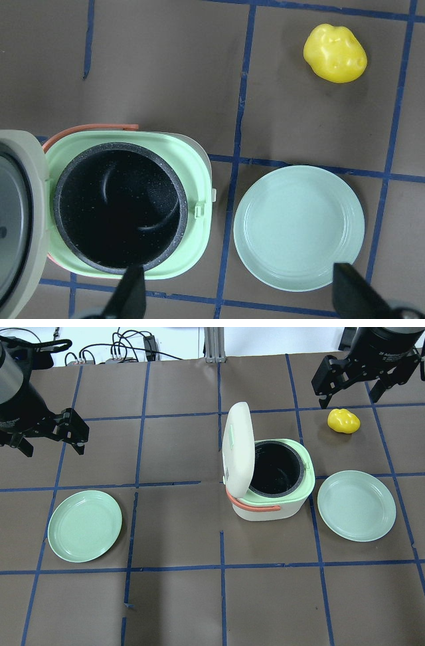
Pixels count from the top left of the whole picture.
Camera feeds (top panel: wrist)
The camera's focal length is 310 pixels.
Question: Would a 50 centimetres advance of the TCP along its approach vector fall short of the pot at 116,215? Return a boolean.
Answer: false

Question: How far left or right of the fingertips is the pot at 116,215, in centimeters?
Answer: left by 14.6 centimetres

